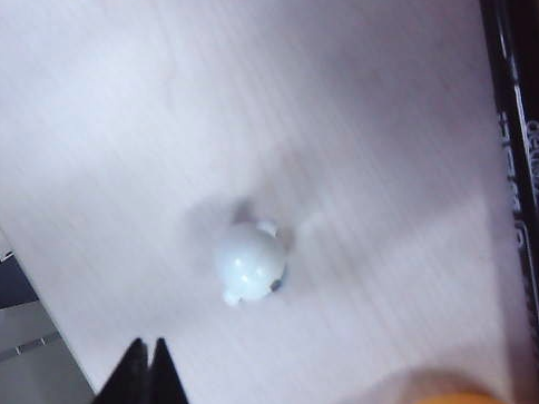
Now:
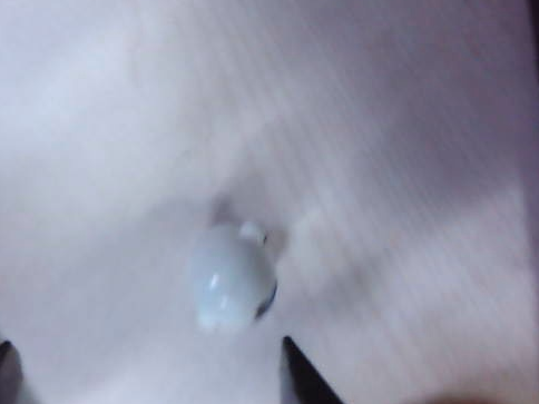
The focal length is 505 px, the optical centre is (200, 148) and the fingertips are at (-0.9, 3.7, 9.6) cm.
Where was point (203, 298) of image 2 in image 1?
[227, 280]
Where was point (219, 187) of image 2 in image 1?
[239, 194]
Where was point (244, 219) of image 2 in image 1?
[260, 219]
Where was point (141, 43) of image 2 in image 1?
[174, 77]
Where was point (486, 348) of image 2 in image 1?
[457, 328]
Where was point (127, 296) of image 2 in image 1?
[164, 282]
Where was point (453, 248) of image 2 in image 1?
[430, 246]
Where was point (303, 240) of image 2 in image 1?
[307, 238]
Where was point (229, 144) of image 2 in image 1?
[247, 159]
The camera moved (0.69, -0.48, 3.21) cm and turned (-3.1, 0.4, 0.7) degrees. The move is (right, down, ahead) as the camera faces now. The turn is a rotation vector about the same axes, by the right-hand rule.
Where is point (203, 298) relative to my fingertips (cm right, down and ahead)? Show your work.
Match in image 1: (227, 280)
Lens distortion: small
Corrected for the turn = (227, 280) rotated by (3.1, -0.4, -0.7) degrees = (225, 251)
Disparity in y = 251 − 298 = -47 px
Pixels from centre = 251 − 148 = 103 px
Depth = (focal length × move down − pixels from centre × move ahead) ÷ disparity = (505 × (-0.48) − 103 × 3.21) ÷ (-47) = (-242.4 − 330.63) ÷ (-47) = -573.03 ÷ (-47) = 12.2 cm
Right of the camera = (x − centre x) × depth ÷ focal length = (203 − 200) × 12.2 ÷ 505 = 0.1 cm
Down from the camera = (y − centre y) × depth ÷ focal length = (298 − 148) × 12.2 ÷ 505 = 3.6 cm
From the fingertips = (right, down, depth) − fingertips = (0.1, 3.6, 12.2) − (-0.9, 3.7, 9.6) = (1.0, -0.1, 2.6) cm
Between the fingers? no
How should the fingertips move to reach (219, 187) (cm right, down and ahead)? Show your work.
Match in image 1: (239, 194)
Lens distortion: small
Corrected for the turn = (239, 194) rotated by (3.1, -0.4, -0.7) degrees = (236, 166)
Disparity in y = 166 − 187 = -21 px
Pixels from centre = 166 − 148 = 18 px
Depth = (focal length × move down − pixels from centre × move ahead) ÷ disparity = (505 × (-0.48) − 18 × 3.21) ÷ (-21) = (-242.4 − 57.78) ÷ (-21) = -300.18 ÷ (-21) = 14.3 cm
Right of the camera = (x − centre x) × depth ÷ focal length = (219 − 200) × 14.3 ÷ 505 = 0.5 cm
Down from the camera = (y − centre y) × depth ÷ focal length = (187 − 148) × 14.3 ÷ 505 = 1.1 cm
From the fingertips = (right, down, depth) − fingertips = (0.5, 1.1, 14.3) − (-0.9, 3.7, 9.6) = (1.4, -2.6, 4.7) cm
Between the fingers? no
